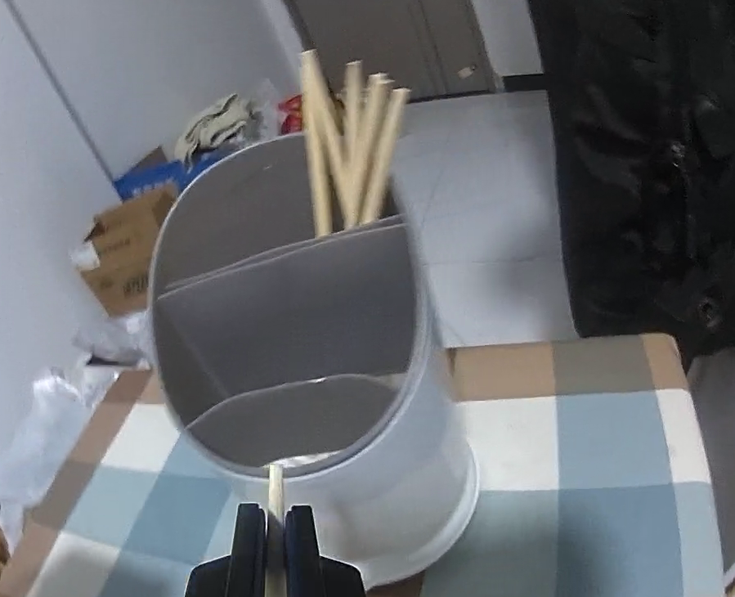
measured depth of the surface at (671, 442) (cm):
23.5
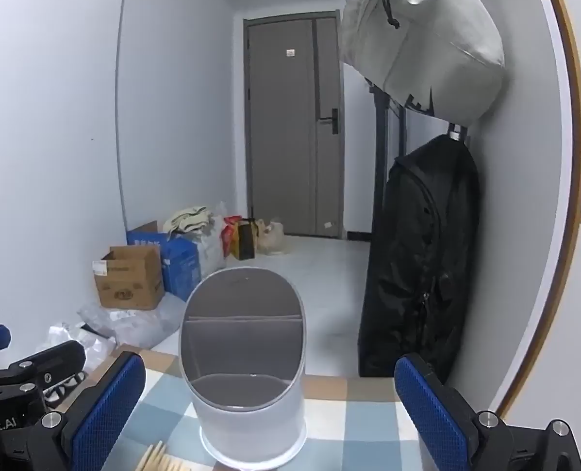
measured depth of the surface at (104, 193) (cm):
115.3
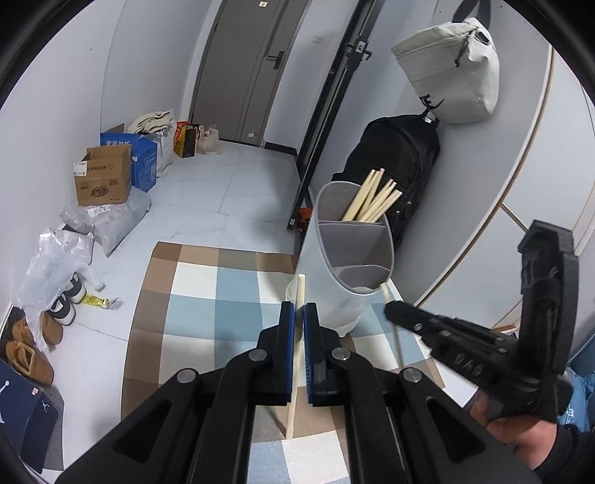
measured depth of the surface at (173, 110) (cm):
162.7
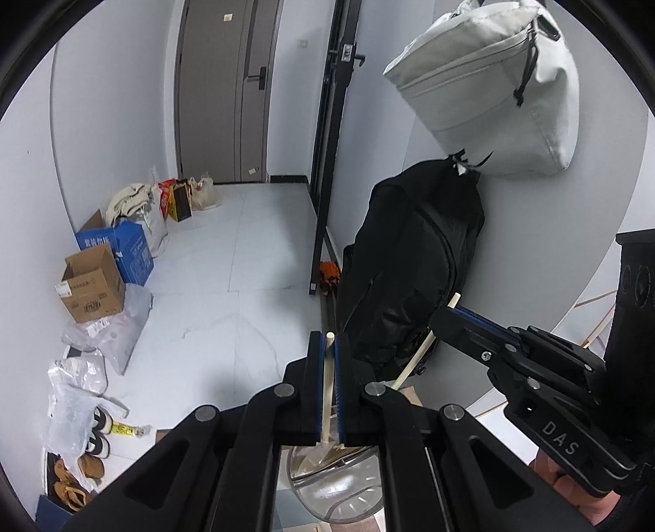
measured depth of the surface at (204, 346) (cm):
87.7
